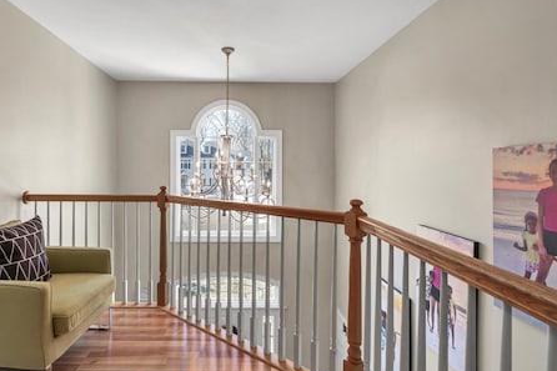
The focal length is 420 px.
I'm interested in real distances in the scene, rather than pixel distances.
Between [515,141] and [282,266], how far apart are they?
145 centimetres

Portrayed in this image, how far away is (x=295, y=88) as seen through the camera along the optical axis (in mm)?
6266

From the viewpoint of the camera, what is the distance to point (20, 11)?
10.4 feet

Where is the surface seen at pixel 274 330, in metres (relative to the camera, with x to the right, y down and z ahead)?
(-0.09, 2.13, 6.33)

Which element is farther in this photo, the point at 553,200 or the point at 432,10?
the point at 432,10

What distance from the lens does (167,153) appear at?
19.8ft

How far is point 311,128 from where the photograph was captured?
6341 mm

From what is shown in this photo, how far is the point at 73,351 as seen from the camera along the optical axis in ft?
8.39

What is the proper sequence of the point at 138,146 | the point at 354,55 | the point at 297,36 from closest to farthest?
the point at 297,36 → the point at 354,55 → the point at 138,146

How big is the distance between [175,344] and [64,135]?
2.56m

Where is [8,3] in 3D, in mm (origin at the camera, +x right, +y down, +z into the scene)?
(-2068, -1398, 2975)

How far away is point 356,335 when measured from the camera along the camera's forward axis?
2.02 metres

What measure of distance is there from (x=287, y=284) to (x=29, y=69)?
14.3 feet

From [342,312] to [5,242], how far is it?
4445 mm

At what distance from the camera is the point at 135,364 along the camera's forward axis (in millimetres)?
2452

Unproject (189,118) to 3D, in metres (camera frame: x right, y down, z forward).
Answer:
(-1.32, -0.99, 6.06)

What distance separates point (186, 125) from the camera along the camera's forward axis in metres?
6.06

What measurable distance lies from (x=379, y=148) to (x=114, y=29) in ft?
9.53

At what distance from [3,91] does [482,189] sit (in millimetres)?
3428

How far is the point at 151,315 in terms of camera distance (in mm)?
3322

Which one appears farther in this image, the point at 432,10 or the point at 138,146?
the point at 138,146

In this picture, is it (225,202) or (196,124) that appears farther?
(196,124)

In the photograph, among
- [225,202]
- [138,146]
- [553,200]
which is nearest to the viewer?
[553,200]
